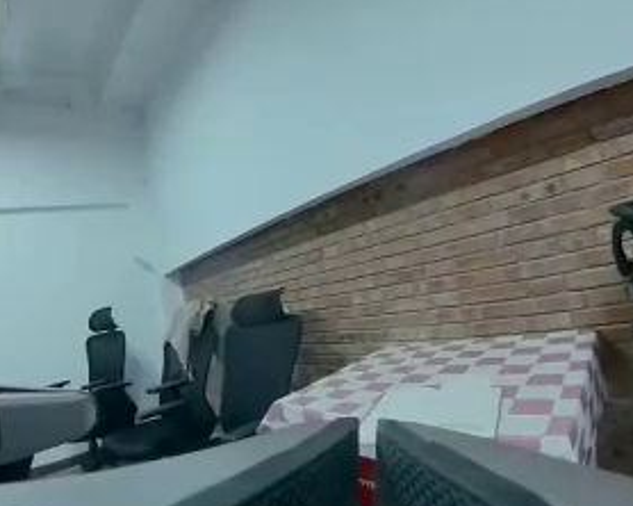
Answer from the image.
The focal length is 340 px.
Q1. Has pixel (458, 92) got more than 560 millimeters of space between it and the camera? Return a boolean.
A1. true

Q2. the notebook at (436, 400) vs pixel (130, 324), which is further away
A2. pixel (130, 324)

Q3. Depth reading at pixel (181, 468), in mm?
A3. 74 millimeters

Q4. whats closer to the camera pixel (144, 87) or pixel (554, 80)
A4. pixel (554, 80)

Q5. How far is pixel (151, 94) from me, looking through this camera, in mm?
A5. 3040 millimeters

